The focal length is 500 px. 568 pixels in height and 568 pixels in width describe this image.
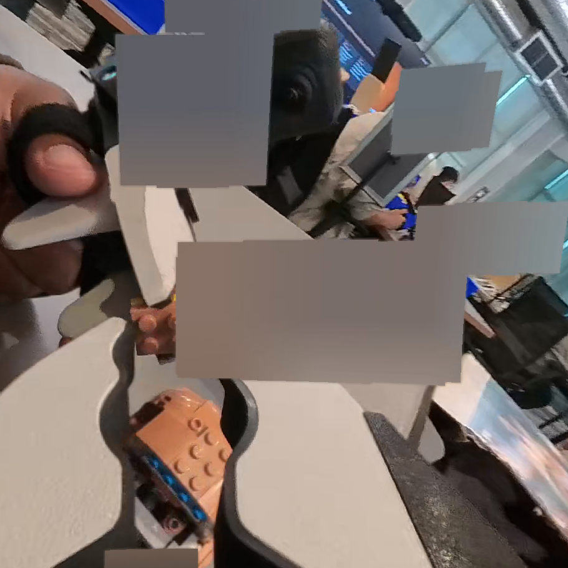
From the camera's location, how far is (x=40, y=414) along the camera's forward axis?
8.2 centimetres

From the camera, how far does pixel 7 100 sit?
0.632ft

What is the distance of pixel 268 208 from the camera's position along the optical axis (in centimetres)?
77.1

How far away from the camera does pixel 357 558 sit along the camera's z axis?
0.068 m

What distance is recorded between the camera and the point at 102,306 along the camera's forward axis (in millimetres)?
186

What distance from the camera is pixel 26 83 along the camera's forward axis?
0.197 m

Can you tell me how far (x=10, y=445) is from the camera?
2.90 inches

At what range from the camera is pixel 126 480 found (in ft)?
0.237
